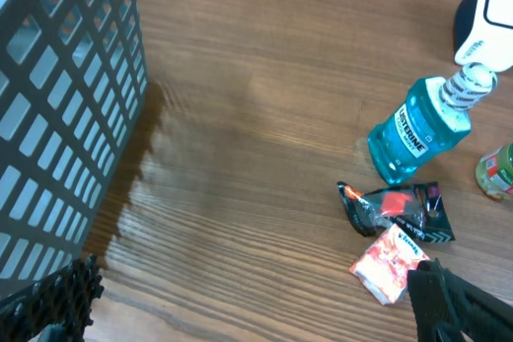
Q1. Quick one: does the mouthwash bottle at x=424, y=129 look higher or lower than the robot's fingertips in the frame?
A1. higher

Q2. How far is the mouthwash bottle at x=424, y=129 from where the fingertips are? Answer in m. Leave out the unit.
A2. 0.291

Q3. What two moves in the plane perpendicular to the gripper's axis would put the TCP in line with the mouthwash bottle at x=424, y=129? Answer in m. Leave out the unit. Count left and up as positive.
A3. (-0.172, -0.035)

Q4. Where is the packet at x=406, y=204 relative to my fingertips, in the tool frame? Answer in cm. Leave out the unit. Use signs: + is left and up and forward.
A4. (-18.3, -13.6, 25.1)

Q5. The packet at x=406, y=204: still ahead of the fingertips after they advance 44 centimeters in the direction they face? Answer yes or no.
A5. no

